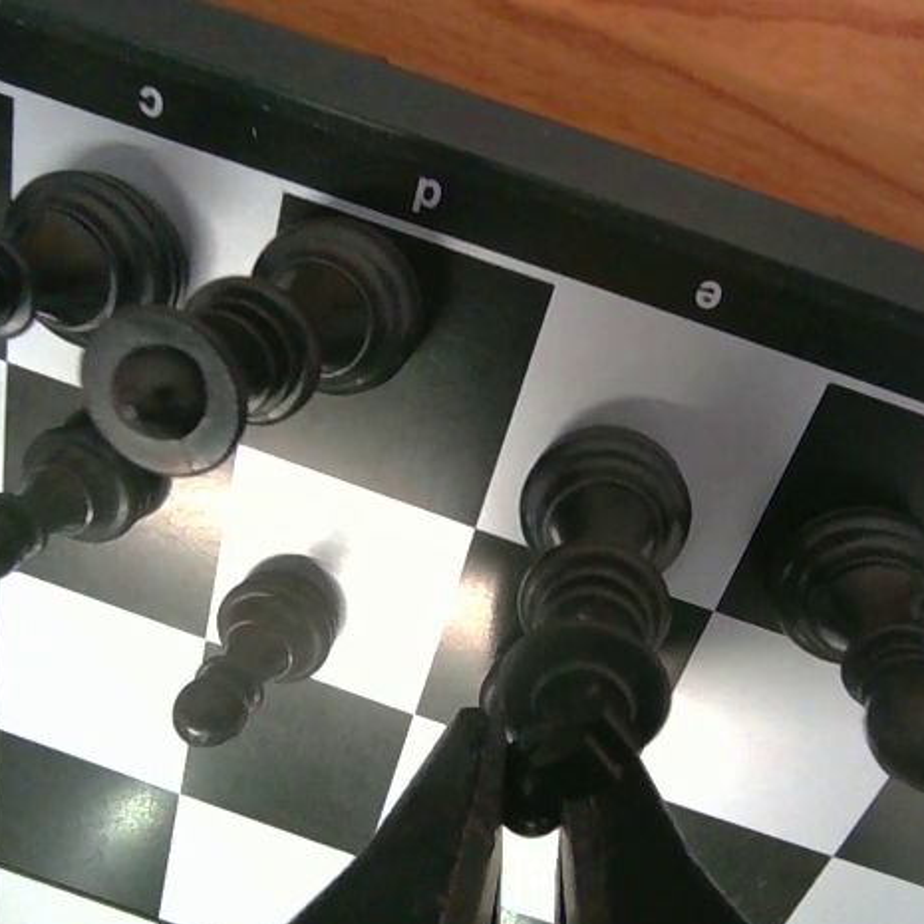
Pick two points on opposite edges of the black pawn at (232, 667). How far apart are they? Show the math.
Physical size ≈ 2.6 cm
Edges: (173, 723), (329, 578)
Apparent size = √((329 − 173)² + (723 − 578)²) = 213 px
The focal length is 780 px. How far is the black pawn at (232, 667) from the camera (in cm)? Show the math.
Distance from the camera = focal length × physical size ÷ apparent size = 780 × 2.6 ÷ 213 = 9.5 cm
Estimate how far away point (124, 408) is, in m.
0.053
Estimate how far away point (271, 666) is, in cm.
9.5
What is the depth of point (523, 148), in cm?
8.0
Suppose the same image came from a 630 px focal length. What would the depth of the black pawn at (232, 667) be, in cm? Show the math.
Distance from the camera = focal length × physical size ÷ apparent size = 630 × 2.6 ÷ 213 = 7.7 cm
